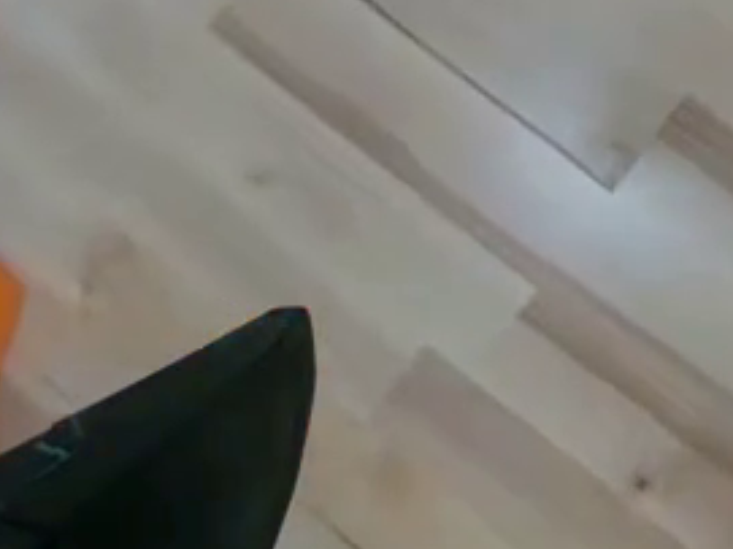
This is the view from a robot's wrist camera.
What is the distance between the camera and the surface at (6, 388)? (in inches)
Relative to the camera, the surface at (6, 388) sits at a depth of 16.2 in.
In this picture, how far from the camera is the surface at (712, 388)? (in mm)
Seen from the camera, the surface at (712, 388) lies at a depth of 296 mm.
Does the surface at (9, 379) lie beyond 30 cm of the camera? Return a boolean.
true
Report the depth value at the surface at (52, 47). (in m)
The surface at (52, 47) has a depth from the camera of 0.364 m.
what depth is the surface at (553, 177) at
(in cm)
From the viewpoint of this photo, the surface at (553, 177) is 30.0 cm away.
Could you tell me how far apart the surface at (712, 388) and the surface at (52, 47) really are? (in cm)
The surface at (52, 47) lies at a distance from the surface at (712, 388) of about 28.0 cm.
